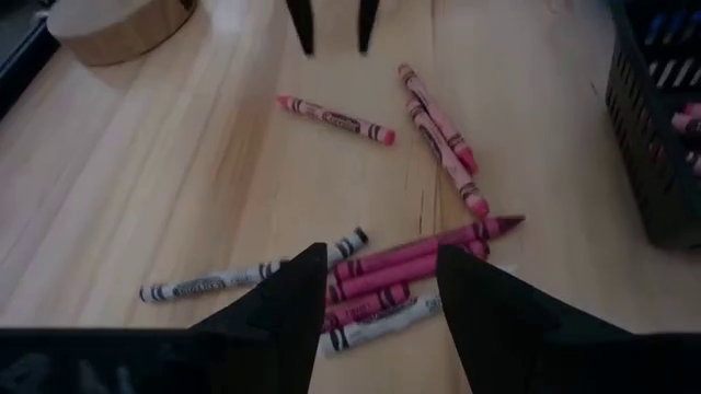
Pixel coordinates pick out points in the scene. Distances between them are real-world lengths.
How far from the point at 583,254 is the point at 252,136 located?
0.200 m

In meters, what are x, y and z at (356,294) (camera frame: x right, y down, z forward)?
(0.002, 0.043, 0.161)

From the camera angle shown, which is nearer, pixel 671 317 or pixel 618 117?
pixel 671 317

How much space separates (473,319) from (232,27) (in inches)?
12.93

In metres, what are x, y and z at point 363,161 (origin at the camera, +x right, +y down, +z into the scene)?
(0.006, -0.023, 0.206)

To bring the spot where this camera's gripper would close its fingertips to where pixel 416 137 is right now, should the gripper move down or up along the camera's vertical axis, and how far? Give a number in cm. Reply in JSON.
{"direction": "up", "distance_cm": 5.6}

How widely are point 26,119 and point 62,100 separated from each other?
34 millimetres

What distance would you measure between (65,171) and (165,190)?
10.2 centimetres

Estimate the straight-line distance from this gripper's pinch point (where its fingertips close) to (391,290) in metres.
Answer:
0.053

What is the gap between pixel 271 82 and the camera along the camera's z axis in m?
0.263

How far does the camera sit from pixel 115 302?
0.193 metres

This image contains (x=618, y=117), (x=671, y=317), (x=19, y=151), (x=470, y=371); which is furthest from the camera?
(x=19, y=151)

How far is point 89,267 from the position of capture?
21.1 centimetres

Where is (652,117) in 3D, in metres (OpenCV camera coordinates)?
(0.106, -0.029, 0.124)

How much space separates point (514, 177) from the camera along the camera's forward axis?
17.9 centimetres

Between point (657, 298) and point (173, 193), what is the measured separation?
0.839 feet

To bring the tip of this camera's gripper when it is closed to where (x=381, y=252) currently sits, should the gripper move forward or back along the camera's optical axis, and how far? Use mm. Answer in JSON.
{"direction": "forward", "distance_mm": 60}

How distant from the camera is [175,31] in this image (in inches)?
13.17

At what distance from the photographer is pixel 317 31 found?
0.285 metres

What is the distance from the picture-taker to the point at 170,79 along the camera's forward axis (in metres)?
0.296

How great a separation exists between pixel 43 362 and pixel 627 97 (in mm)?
198

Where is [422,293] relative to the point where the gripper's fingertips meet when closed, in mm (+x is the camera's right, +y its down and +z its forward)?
(21, 23, 49)

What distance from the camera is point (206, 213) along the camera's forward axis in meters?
0.212

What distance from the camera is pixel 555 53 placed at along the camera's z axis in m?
0.216

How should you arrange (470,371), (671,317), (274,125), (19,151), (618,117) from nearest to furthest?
1. (470,371)
2. (671,317)
3. (618,117)
4. (274,125)
5. (19,151)

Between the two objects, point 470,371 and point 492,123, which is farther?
point 492,123

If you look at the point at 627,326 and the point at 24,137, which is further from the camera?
the point at 24,137
